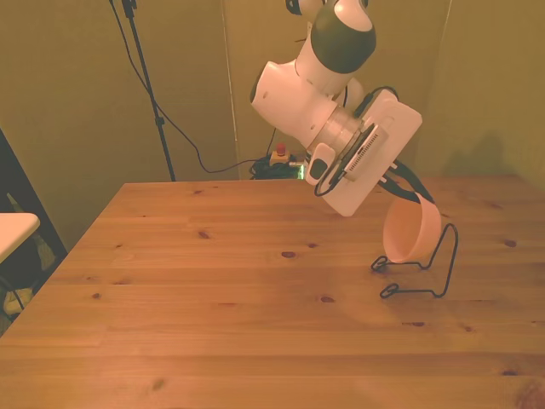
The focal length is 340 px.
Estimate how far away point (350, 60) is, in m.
0.487
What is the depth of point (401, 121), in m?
0.521
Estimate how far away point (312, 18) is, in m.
0.681
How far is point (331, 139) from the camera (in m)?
0.513
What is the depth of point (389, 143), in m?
0.530
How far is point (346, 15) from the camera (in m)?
0.473
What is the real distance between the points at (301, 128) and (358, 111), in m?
0.100
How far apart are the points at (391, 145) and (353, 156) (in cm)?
6.0
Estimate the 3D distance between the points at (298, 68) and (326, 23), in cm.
9.3
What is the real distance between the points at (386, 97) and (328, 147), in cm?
12.4
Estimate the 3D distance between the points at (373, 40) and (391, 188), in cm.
22.6
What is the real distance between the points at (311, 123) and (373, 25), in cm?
16.5
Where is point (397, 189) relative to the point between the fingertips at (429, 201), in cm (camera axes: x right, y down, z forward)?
-5.7, -1.9, -1.0
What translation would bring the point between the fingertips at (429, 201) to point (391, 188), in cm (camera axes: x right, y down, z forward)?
-6.7, -2.1, -0.9
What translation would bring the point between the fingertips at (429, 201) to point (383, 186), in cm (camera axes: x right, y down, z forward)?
-7.9, -2.5, -0.9
